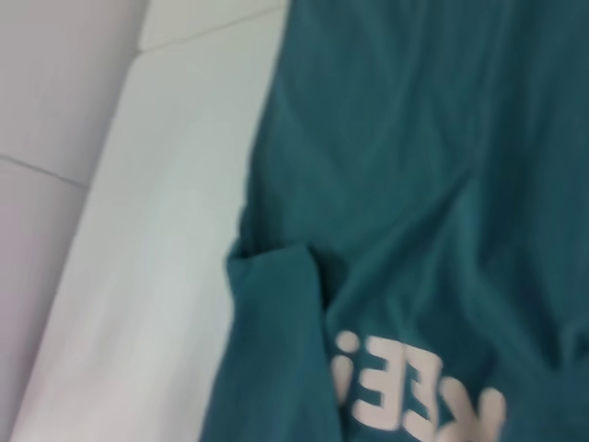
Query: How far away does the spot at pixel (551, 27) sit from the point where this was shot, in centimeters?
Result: 32.9 cm.
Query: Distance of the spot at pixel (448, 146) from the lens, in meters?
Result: 0.363 m.
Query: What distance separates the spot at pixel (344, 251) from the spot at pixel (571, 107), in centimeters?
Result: 16.9 cm.
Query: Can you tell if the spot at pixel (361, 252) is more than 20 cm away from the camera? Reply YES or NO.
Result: YES.
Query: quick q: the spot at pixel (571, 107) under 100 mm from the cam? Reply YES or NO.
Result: NO.
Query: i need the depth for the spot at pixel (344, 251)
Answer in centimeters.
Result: 39.6 cm.
